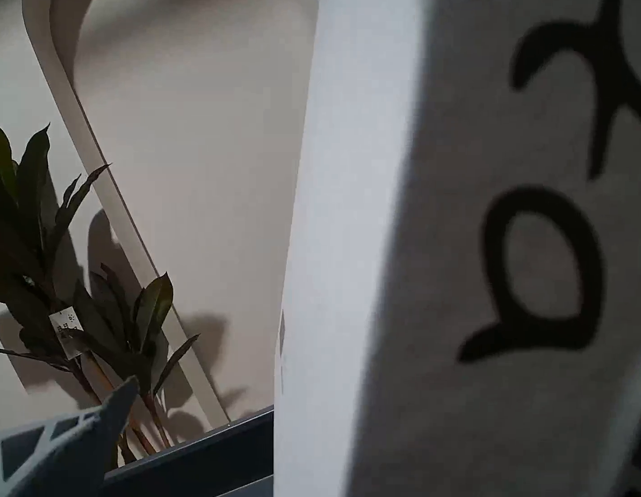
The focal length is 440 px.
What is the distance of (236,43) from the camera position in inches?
54.86

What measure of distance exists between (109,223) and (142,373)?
440mm

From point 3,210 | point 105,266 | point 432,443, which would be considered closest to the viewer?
point 432,443

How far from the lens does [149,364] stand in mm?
1150

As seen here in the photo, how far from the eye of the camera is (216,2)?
1.380 m

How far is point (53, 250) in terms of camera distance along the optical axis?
1.053 meters

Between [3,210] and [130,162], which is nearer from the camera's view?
[3,210]

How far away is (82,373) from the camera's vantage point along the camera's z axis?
3.597ft

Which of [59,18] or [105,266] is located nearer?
[105,266]

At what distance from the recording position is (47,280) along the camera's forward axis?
41.69 inches

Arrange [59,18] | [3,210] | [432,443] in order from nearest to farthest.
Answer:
1. [432,443]
2. [3,210]
3. [59,18]

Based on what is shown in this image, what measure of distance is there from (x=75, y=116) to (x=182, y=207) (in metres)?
0.431

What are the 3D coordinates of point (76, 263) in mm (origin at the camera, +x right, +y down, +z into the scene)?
(-707, 36, 1197)

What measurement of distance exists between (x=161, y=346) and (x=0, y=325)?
1.673ft

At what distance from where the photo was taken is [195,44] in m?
1.382

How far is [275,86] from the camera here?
1412 mm

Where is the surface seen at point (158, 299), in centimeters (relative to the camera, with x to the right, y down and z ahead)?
(-44.0, 13.6, 115.5)

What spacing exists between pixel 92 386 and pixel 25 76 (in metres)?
0.913

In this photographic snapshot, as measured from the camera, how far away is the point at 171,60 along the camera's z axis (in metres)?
1.379

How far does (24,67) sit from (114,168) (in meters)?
0.396

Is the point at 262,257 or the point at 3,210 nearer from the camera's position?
the point at 3,210

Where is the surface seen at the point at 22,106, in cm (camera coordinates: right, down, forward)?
(-85.4, -42.2, 115.7)

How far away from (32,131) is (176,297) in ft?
2.191
